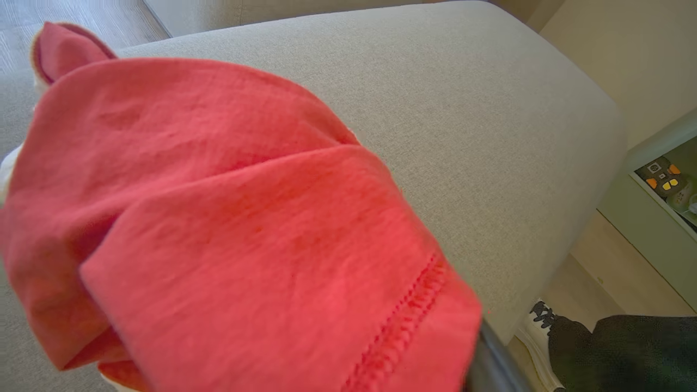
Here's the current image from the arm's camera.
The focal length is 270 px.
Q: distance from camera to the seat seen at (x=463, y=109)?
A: Approximately 0.375 metres.
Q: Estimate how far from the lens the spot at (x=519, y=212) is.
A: 0.304 metres.
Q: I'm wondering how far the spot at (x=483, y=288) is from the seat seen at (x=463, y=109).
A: About 0.245 metres.
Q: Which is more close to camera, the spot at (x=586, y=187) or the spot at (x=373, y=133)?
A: the spot at (x=373, y=133)
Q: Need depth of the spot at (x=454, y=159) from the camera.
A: The depth is 0.318 metres.
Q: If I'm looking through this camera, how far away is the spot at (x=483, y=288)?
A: Maybe 0.245 metres.
